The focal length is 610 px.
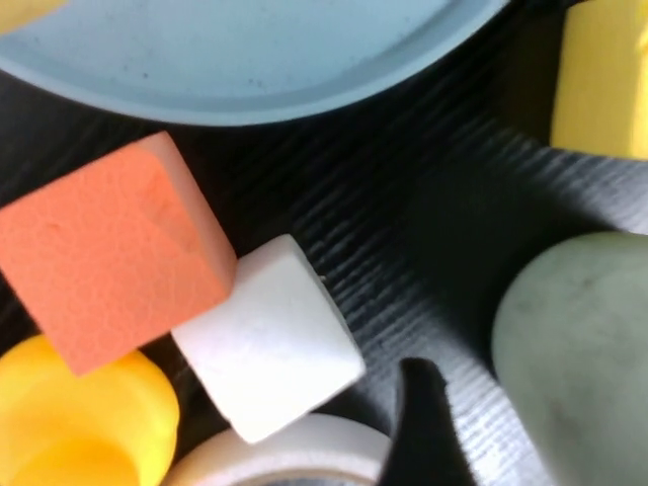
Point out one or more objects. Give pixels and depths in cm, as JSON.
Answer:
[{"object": "orange block", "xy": [106, 248], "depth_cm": 12.7}, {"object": "white block", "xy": [268, 339], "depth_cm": 14.2}]

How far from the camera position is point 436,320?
0.571ft

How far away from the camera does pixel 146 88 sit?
0.145 meters

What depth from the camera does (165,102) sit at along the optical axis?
0.146 m

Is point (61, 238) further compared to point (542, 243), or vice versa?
point (542, 243)

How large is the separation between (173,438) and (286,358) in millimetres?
45

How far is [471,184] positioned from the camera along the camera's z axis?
0.552 feet

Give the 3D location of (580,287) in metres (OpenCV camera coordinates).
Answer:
(0.063, 0.009, 0.153)

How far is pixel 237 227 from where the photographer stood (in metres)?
0.161

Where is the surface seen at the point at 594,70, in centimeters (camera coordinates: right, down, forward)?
(6.5, -4.3, 15.0)

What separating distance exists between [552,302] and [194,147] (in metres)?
0.098

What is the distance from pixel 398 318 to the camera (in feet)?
0.567

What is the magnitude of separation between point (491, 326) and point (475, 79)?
69 millimetres

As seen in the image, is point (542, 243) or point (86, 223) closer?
point (86, 223)

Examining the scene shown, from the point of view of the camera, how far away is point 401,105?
16.1cm

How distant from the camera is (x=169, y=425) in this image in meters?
0.160

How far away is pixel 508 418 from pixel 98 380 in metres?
0.115
